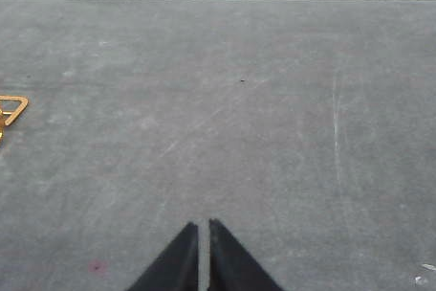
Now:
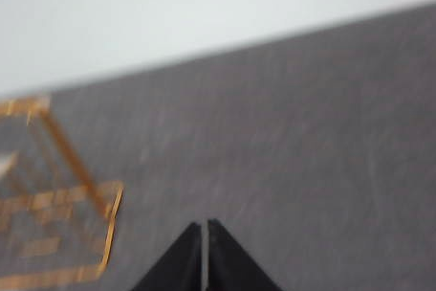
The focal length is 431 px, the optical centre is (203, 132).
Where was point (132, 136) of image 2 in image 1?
[59, 54]
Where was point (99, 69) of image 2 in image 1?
out of view
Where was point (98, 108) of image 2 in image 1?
[27, 23]
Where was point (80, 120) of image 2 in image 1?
[2, 30]
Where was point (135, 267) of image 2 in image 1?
[15, 183]
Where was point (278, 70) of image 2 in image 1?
[246, 26]
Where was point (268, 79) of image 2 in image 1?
[232, 32]
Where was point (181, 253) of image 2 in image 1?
on the gripper
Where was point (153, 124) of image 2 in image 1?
[88, 48]
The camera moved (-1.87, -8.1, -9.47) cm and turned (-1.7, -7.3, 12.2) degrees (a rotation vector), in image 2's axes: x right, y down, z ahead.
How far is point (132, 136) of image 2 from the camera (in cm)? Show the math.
In image 1: (59, 54)
Lens distortion: small
Corrected for the turn = (59, 54) rotated by (1.7, 7.3, -12.2) degrees = (103, 69)
Disparity in y = 69 - 136 = -67 px
Pixels from centre = 69 - 132 = -63 px
Depth = (focal length × move down - pixels from centre × move ahead) / disparity = (431 × (-8.1) - (-63) × (-9.47)) / (-67) = (-3491.1 - 596.61) / (-67) = -4087.71 / (-67) = 61.0 cm
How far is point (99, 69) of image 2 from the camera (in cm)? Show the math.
In image 1: out of view, so can't triangulate
Depth by eye ≈ 80.9 cm
